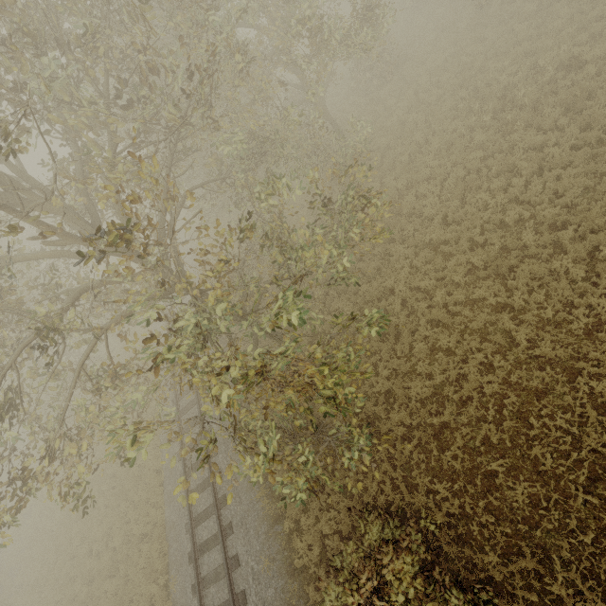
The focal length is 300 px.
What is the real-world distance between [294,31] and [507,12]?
13.6m

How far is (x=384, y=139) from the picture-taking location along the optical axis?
16812 mm

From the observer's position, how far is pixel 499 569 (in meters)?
7.76

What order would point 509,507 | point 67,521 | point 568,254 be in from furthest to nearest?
point 67,521, point 568,254, point 509,507

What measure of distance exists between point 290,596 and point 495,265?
1298 centimetres

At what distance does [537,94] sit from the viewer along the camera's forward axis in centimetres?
1248

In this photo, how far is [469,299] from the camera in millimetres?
11078

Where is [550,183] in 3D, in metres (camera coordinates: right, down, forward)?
(9.08, -4.39, 11.12)

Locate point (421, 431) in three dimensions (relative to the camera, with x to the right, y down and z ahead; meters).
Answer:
(3.80, 4.10, 9.69)

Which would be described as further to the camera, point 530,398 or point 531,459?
point 530,398

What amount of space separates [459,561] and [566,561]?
243cm

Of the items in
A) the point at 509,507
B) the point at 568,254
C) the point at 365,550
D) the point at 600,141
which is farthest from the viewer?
the point at 600,141

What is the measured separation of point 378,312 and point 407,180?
10.8 metres

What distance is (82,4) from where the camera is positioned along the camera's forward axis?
656 cm

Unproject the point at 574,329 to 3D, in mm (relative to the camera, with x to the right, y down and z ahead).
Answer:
(8058, 773, 9000)

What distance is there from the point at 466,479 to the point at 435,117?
54.8 feet

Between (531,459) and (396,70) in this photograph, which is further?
(396,70)

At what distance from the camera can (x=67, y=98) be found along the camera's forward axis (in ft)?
21.7

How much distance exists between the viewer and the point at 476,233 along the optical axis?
11898mm

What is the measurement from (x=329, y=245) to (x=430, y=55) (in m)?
18.3

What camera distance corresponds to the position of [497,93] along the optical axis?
551 inches

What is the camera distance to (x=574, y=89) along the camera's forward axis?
462 inches

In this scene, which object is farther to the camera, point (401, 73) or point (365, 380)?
point (401, 73)
